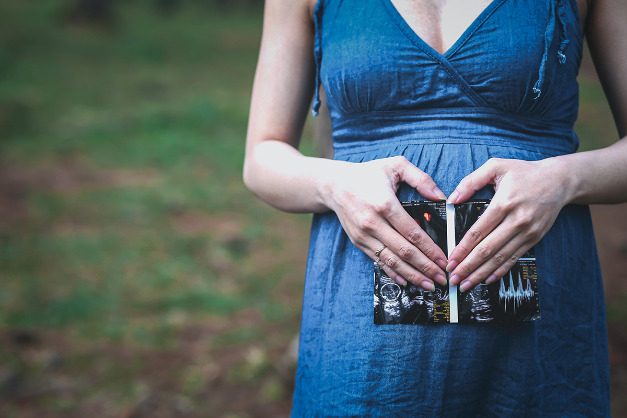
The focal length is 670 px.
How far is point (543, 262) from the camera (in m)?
0.79
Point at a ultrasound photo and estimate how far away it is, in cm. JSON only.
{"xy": [467, 303], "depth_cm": 76.5}
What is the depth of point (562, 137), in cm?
84.7
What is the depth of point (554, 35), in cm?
80.0
